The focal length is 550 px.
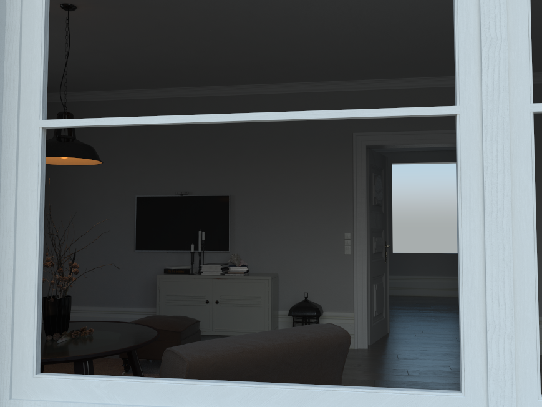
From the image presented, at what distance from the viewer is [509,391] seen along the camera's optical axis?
44.0 inches

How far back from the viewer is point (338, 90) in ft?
18.9

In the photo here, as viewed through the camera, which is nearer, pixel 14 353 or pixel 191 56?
pixel 14 353

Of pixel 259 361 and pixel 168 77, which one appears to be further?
pixel 168 77

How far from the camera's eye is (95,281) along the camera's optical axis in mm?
6183

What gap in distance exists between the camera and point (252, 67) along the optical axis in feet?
17.2

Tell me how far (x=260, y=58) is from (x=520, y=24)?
3975 millimetres

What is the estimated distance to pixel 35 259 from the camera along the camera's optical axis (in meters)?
1.34

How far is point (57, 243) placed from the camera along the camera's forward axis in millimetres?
6289

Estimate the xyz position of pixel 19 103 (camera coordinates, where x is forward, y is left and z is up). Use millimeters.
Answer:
(1362, 611, 243)

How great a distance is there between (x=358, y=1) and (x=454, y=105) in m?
2.27

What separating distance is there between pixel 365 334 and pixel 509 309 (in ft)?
15.2

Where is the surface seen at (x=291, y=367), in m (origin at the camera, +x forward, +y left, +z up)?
(2.14, -0.08, -0.64)

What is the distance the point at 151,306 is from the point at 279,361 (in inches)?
166

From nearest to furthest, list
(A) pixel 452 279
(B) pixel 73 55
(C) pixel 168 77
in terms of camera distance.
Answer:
(B) pixel 73 55 < (C) pixel 168 77 < (A) pixel 452 279

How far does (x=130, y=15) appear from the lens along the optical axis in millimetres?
3994

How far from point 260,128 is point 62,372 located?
3.00m

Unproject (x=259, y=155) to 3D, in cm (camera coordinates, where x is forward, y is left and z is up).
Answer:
(590, 13, 52)

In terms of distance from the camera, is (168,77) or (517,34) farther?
(168,77)

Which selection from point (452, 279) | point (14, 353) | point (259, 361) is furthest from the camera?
point (452, 279)

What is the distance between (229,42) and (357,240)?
235 centimetres

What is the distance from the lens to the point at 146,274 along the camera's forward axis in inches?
239

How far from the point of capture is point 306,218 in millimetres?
5775
